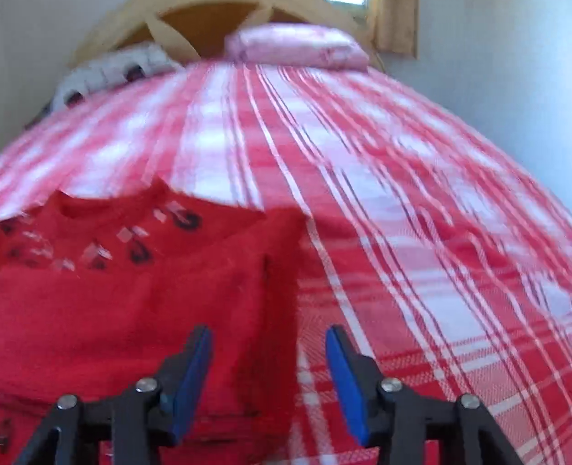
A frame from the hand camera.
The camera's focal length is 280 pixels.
(1) What is the Euclidean distance between the spot at 180,369 and the spot at 387,229 (m)? Round it.
Solution: Looks like 0.21 meters.
(2) Is the spot at 119,244 set back farther from the camera than the spot at 354,328? (yes/no)
Solution: yes
(3) Can you tell if the spot at 493,240 is more than 0.4 meters away from the camera? (yes/no)
Solution: no
